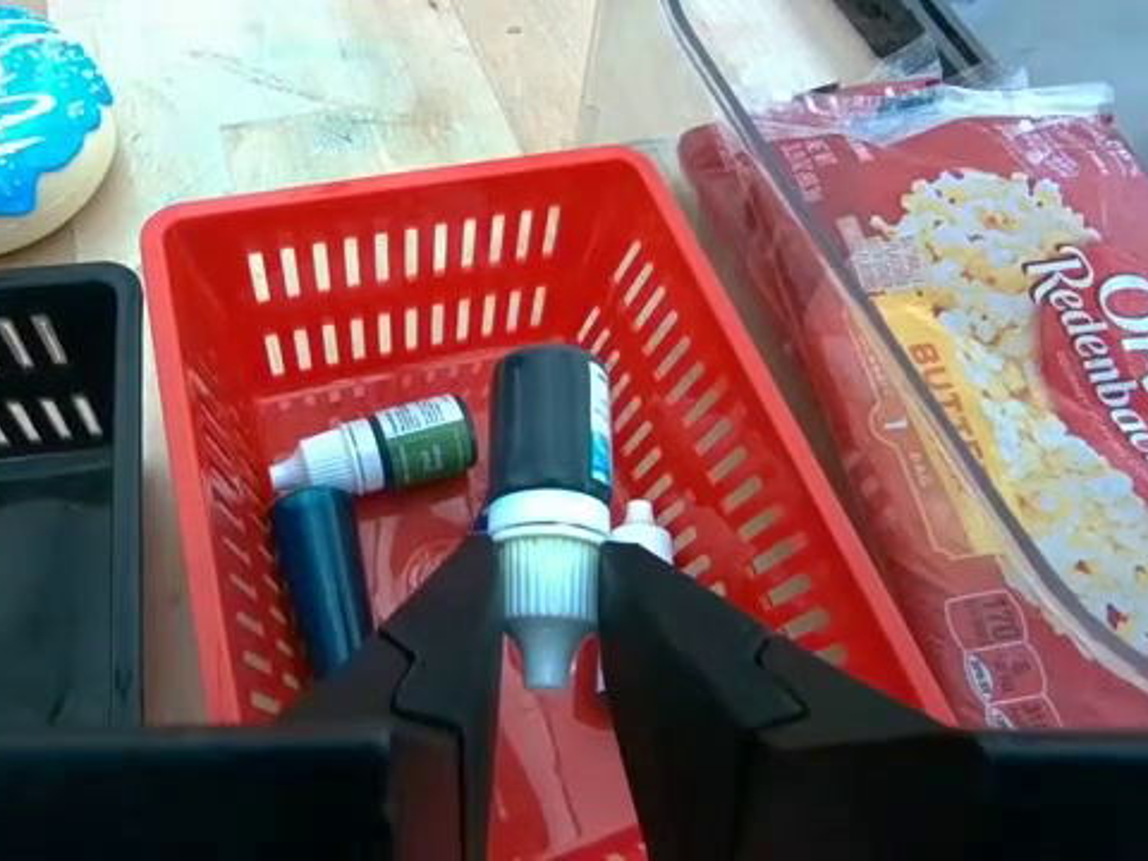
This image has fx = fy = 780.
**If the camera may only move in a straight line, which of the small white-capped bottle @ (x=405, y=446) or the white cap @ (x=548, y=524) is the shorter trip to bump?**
the white cap

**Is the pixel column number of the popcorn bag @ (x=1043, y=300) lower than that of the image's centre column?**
no

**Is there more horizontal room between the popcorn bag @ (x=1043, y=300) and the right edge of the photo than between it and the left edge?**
no

